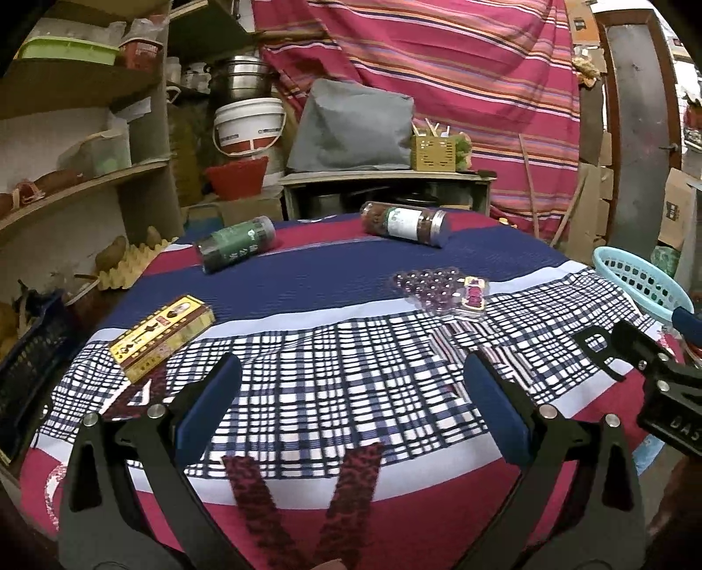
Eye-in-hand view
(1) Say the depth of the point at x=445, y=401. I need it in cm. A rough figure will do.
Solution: Roughly 17 cm.
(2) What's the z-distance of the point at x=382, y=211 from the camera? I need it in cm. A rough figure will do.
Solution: That's 43 cm.
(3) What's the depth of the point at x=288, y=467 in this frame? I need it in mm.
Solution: Estimated at 130 mm.
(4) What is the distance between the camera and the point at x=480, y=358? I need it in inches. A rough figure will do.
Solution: 4 in, roughly.
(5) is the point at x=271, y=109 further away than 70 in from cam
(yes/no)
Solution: no
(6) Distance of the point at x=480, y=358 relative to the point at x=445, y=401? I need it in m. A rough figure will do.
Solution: Roughly 0.09 m.
